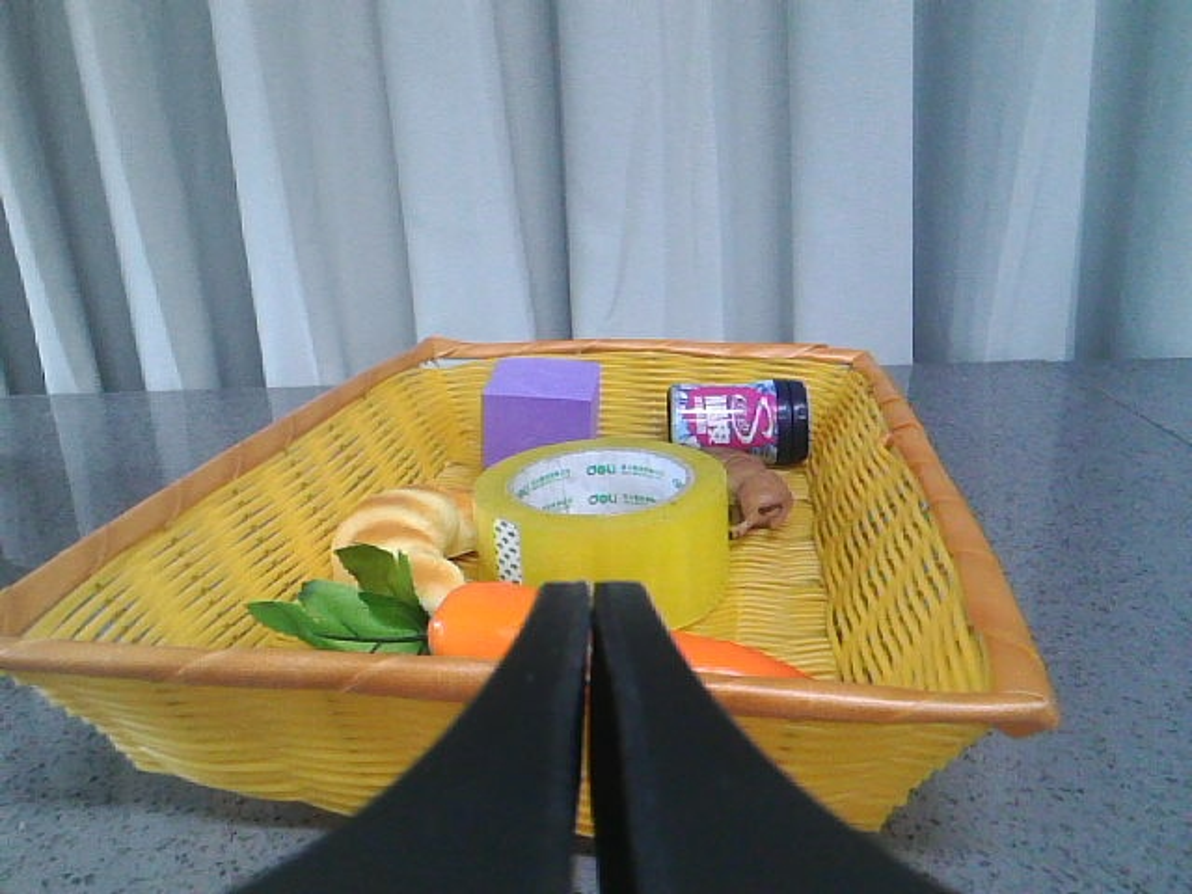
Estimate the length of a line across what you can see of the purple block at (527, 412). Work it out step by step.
Real size ~ 6.2 cm
Edges: (483, 412), (598, 412)
Size in pixels = 598 - 483 = 115 px
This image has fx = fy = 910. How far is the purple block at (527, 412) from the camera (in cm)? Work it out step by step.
Depth = focal length * real size / size in pixels = 910 * 6.2 / 115 = 49.1 cm
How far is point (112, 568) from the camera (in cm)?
30.1
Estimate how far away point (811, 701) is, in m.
0.209
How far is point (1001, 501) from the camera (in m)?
0.485
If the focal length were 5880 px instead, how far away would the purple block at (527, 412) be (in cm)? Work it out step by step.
Depth = focal length * real size / size in pixels = 5880 * 6.2 / 115 = 317.0 cm
